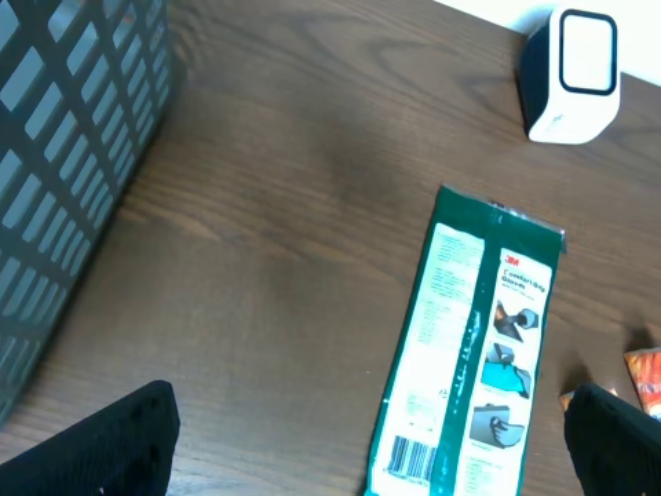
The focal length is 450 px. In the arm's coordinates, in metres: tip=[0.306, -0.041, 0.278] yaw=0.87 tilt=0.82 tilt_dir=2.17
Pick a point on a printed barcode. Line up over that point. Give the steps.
Printed barcode: pixel (411, 463)
Spot straight below the gripper: (269, 401)
Offset right in the picture ~ 0.114 m
Offset up in the picture ~ -0.047 m
Picture right, in the arm's axes = (cos(yaw), sin(yaw)) = (cos(0.87), sin(0.87)) = (0.645, 0.764)
Picture up, in the arm's axes = (-sin(yaw), cos(yaw)) = (-0.764, 0.645)
Move = offset right * picture right + offset up * picture up = 0.114 * (0.645, 0.764) + (-0.047) * (-0.764, 0.645) = (0.109, 0.057) m
New position = tip + move = (0.306, -0.041) + (0.109, 0.057) = (0.415, 0.016) m
Distance to move = sqrt(0.109**2 + 0.057**2) = 0.123 m
Lined up to begin with (within 0.02 m)? 0.123 >= 0.02, so no
